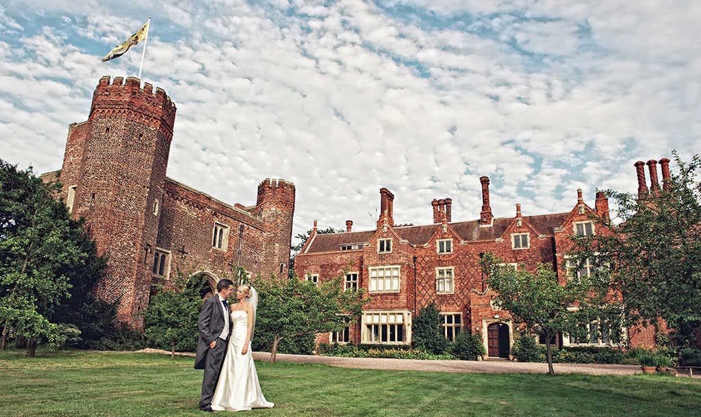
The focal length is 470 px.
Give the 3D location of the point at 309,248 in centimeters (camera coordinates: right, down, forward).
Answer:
(-341, 332, 3847)

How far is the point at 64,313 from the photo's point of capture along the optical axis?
20.6 metres

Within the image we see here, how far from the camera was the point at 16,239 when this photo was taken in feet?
57.5

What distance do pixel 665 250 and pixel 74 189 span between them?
26767 mm

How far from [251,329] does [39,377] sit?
5918 millimetres

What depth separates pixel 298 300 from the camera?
57.1 ft

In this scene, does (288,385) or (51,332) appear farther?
(51,332)

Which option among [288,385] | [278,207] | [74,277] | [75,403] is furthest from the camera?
[278,207]

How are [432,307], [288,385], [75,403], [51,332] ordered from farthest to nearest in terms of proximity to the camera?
[432,307] > [51,332] > [288,385] > [75,403]

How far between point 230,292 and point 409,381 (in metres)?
6.26

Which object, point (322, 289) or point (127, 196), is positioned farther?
point (127, 196)

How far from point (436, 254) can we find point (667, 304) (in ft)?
78.1

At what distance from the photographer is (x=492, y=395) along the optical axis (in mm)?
9562

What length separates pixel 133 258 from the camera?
23750 mm

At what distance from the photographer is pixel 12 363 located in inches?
542

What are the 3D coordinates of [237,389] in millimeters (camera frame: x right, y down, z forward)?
(-1677, 2676, 6922)

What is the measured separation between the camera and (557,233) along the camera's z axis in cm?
2855

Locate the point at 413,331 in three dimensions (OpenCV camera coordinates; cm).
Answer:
(407, 793, 3008)

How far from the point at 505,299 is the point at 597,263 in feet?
18.3

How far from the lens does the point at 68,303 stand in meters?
21.0

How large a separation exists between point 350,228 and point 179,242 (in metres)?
15.7

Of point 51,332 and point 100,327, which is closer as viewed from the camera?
point 51,332

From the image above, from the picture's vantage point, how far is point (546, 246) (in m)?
29.5
